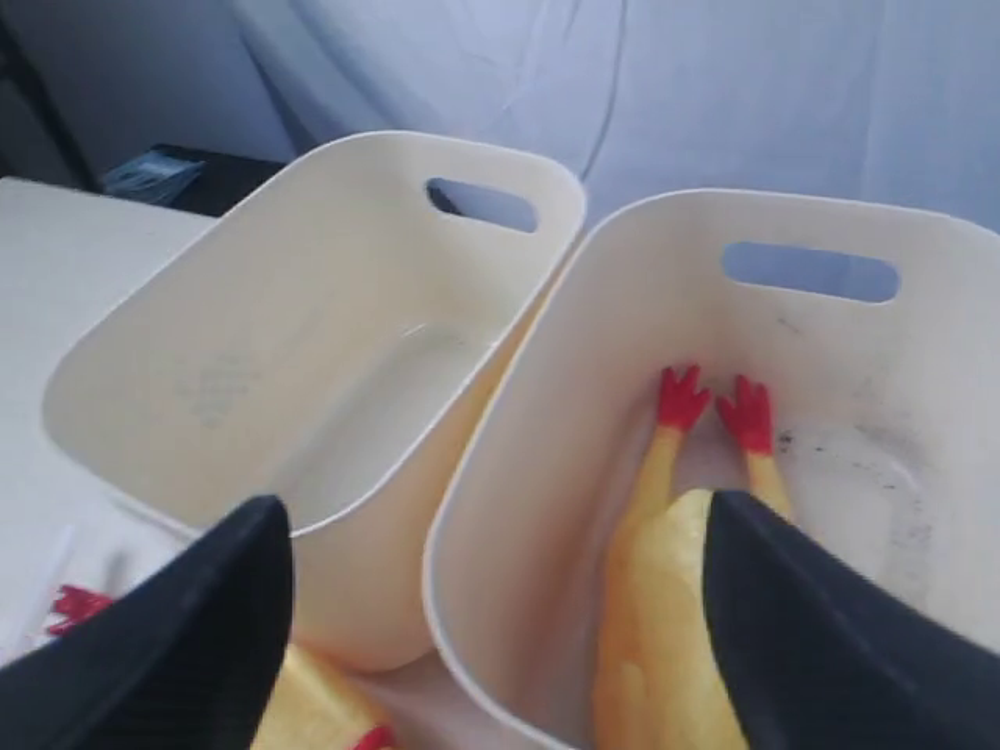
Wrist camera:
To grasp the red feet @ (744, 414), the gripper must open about 0.025m.
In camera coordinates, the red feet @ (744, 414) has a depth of 0.395m.
